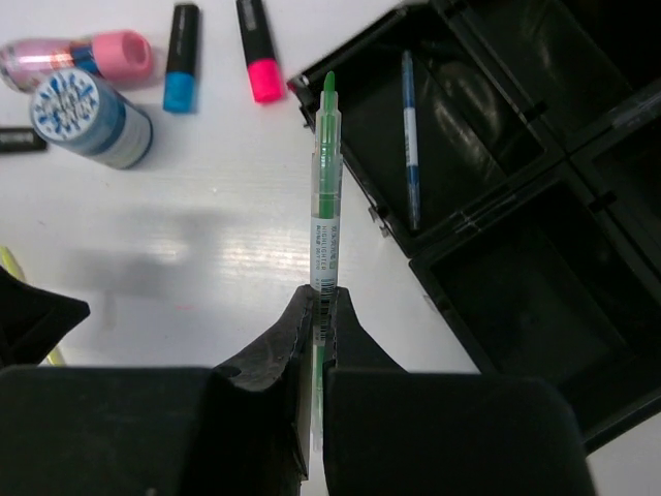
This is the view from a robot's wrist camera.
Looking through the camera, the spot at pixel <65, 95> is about 32 centimetres away.
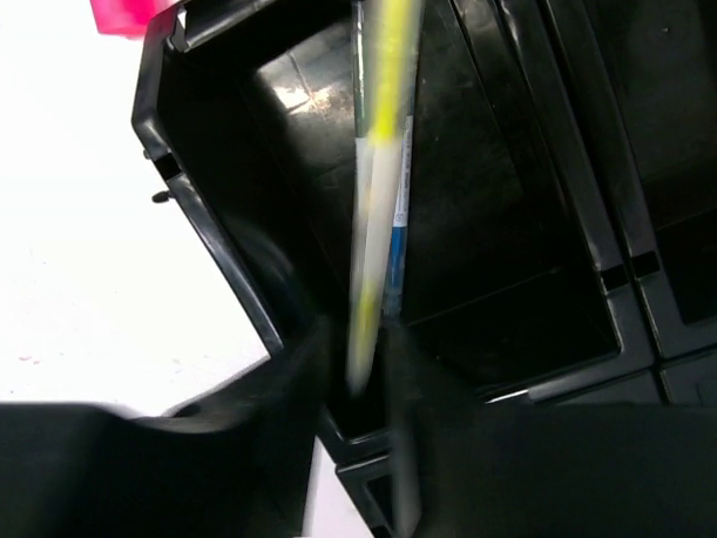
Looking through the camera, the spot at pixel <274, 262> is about 18 centimetres away.
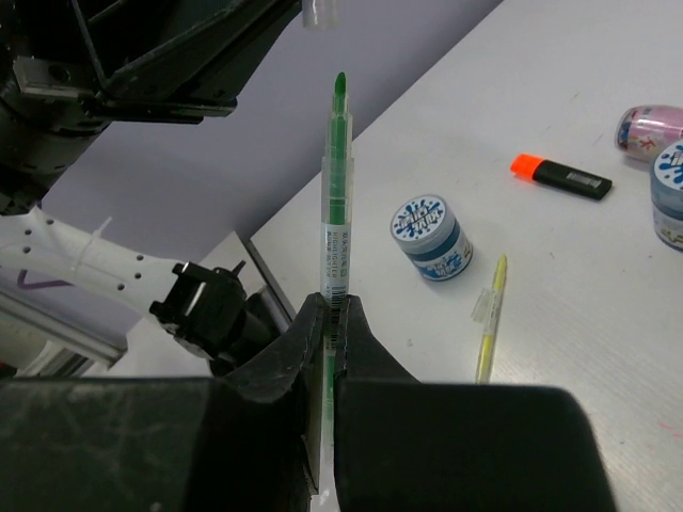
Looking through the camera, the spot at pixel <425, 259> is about 42 centimetres away.
